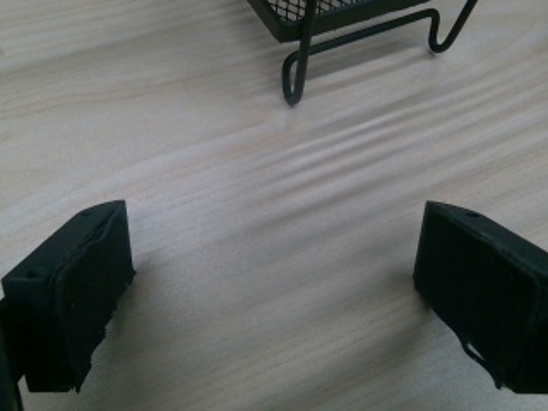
Q1. Depth estimate for the surface at (117,177), please. (Unit: cm)
A1. 11.4

Q2. Quick check: how far is the surface at (26,279) from the surface at (343,65) in cm?
A2. 12.7

Q3. How far is the surface at (411,300) to the surface at (381,182) in cm?
A3. 3.7

Q4. How far is the surface at (315,244) from where the picture was taken in cm?
A4. 10.8

Q5. Work out whether the surface at (343,65) or the surface at (220,242) is the more distant one.
A5. surface at (343,65)

Q6. What's farther from the viewpoint: the surface at (26,279) or the surface at (381,182)?
A6. surface at (381,182)

